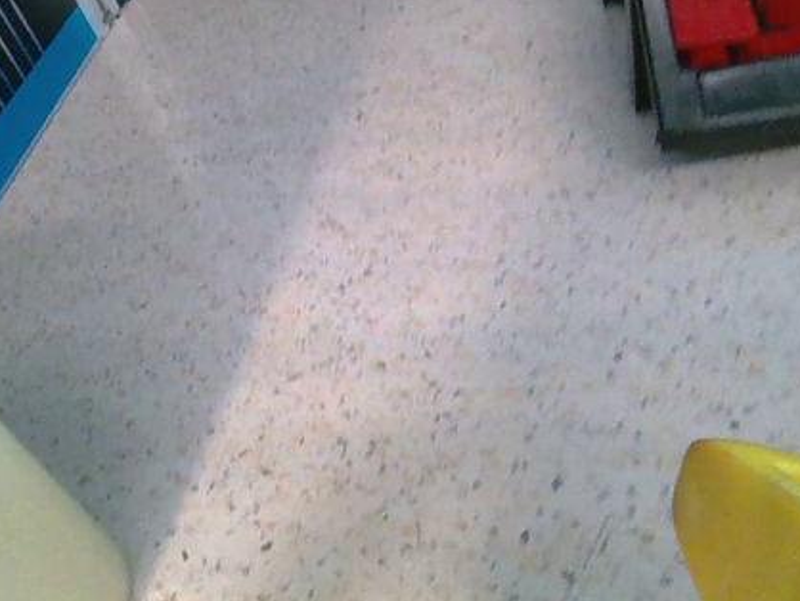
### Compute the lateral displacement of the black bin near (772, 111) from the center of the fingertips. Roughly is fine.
Relative to the jaws, the side-to-side position of the black bin near (772, 111) is 16 centimetres right.

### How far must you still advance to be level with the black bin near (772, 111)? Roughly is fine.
The axial distance from the jaws to the black bin near (772, 111) is 18 centimetres.

